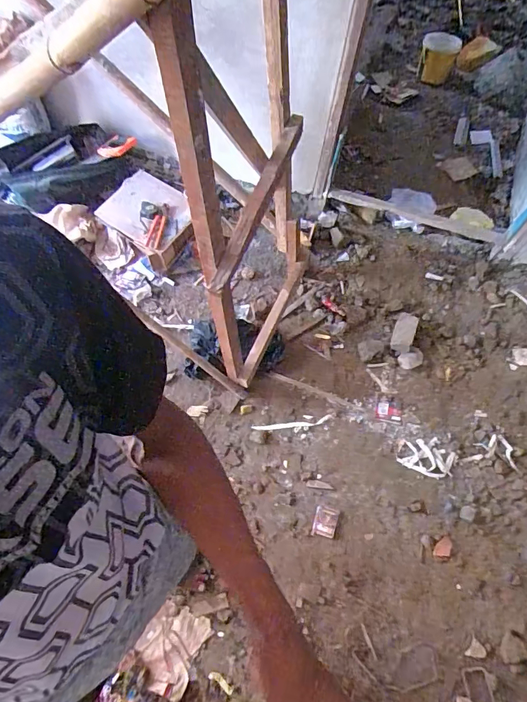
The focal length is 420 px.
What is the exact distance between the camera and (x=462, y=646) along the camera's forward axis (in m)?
1.203

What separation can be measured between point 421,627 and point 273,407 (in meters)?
0.800

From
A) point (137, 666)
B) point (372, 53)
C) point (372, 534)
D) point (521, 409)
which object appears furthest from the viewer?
point (372, 53)

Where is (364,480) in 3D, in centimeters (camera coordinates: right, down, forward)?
(34.0, 43.9, 141.5)

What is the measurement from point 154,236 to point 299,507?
114.2 cm

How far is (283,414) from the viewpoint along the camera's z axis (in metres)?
1.512

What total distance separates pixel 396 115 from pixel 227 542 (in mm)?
2078

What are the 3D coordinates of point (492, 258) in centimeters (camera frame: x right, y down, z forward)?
(93.0, -37.7, 170.3)

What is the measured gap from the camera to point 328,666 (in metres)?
1.178

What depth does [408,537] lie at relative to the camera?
1.338m

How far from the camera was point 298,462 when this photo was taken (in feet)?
4.711

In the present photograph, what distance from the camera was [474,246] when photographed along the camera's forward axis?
172.5 cm

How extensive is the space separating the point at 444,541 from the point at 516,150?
1.704 metres

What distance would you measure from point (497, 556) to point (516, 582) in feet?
0.271

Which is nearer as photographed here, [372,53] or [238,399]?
[238,399]

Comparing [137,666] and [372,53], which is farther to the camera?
[372,53]

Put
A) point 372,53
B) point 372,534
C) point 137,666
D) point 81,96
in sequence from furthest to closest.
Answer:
point 372,53 → point 81,96 → point 372,534 → point 137,666

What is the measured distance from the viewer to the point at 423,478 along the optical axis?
1.418m

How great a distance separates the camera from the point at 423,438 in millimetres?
1467

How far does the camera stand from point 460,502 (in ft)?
4.540

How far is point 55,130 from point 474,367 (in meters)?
1.917

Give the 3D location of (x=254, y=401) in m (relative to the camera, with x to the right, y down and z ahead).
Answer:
(-0.032, 0.184, 1.522)

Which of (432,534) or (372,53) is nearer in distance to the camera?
(432,534)
